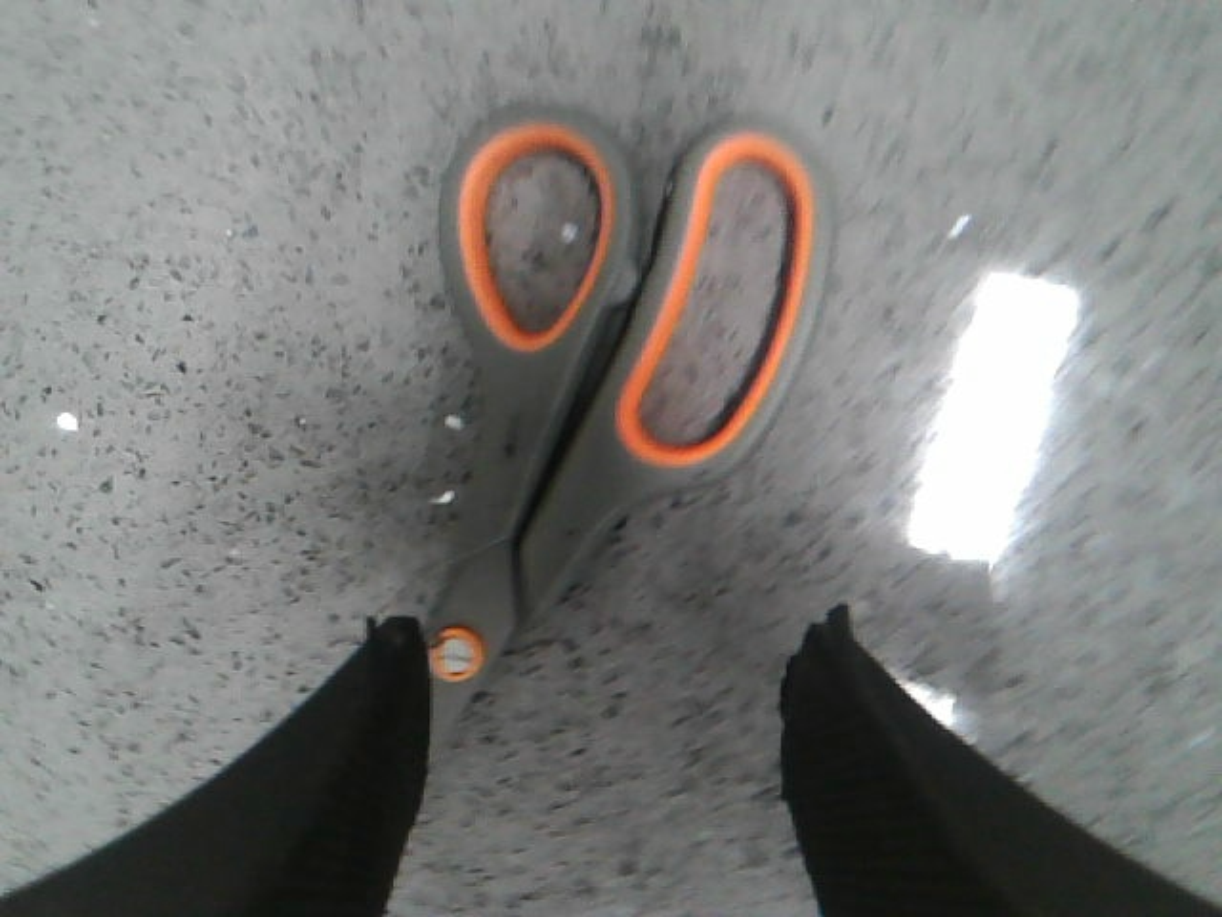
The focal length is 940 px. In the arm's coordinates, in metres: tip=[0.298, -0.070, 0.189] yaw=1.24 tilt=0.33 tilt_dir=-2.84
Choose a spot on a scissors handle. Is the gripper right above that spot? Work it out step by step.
Scissors handle: pixel (617, 467)
Going straight down, the gripper lands at: (675, 556)
Offset right in the image ≈ -0.011 m
Offset up in the image ≈ 0.019 m
Image right, in the arm's axes = (cos(yaw), sin(yaw)) = (cos(1.24), sin(1.24)) = (0.325, 0.946)
Image up, in the arm's axes = (-sin(yaw), cos(yaw)) = (-0.946, 0.325)
Move = offset right * image right + offset up * image up = -0.011 * (0.325, 0.946) + 0.019 * (-0.946, 0.325) = (-0.022, -0.004) m
Target = tip + move = (0.298, -0.070) + (-0.022, -0.004) = (0.276, -0.074) m
Length of the move = sqrt((-0.022)^2 + (-0.004)^2) = 0.022 m
Lined up (within 0.02 m)? 0.022 >= 0.02, so no
